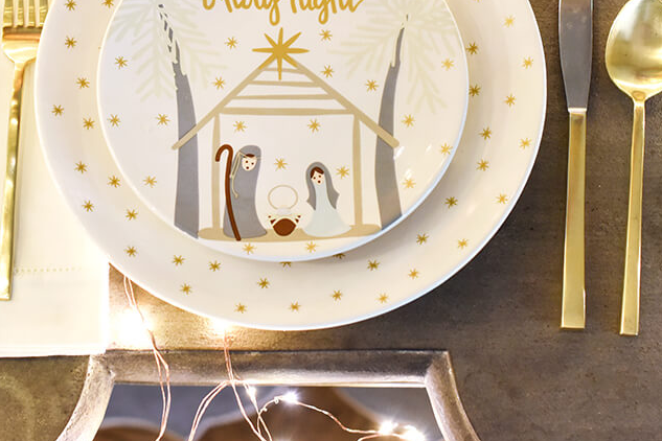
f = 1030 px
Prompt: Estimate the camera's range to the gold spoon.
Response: 56.5 centimeters

